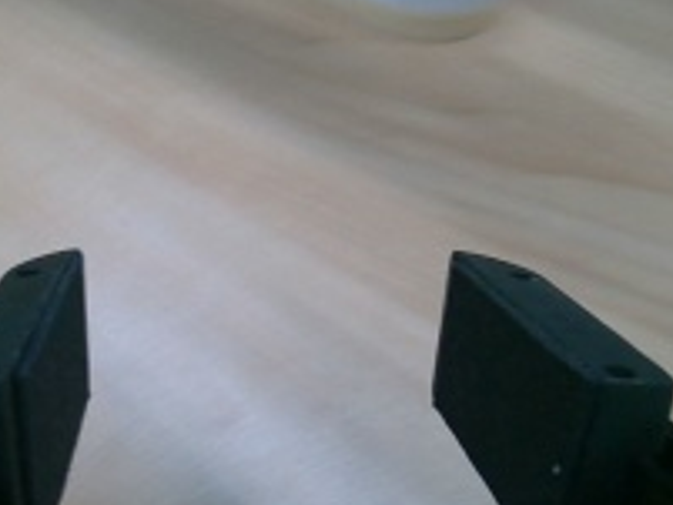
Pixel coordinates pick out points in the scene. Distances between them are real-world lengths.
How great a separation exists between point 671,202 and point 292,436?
129 mm

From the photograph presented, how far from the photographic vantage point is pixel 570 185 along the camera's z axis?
21.1 centimetres

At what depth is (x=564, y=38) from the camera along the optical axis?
10.24 inches

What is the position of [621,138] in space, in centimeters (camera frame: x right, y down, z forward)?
(8.0, -3.2, 22.9)

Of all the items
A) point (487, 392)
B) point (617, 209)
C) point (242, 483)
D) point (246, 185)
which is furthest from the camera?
point (617, 209)

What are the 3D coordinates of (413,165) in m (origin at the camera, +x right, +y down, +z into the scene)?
(0.020, -0.023, 0.203)

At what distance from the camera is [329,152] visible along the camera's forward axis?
0.200 metres

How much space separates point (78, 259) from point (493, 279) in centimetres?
5.7

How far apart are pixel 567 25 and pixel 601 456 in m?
0.217

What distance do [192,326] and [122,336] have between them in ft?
0.050

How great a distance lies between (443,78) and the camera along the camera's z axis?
232 millimetres

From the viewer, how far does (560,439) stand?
0.265ft

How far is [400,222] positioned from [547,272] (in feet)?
0.121

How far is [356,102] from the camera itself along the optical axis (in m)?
0.217

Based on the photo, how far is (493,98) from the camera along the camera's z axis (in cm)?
23.0

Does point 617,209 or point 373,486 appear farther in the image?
point 617,209

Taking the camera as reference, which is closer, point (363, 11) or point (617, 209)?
point (617, 209)

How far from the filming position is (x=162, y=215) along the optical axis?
0.568 ft

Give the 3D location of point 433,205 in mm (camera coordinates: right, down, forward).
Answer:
(24, -12, 194)

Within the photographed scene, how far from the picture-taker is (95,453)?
0.132m

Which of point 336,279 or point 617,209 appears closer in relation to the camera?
point 336,279

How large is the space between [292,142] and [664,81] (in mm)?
128

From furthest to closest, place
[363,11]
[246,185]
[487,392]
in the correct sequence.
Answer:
[363,11] → [246,185] → [487,392]
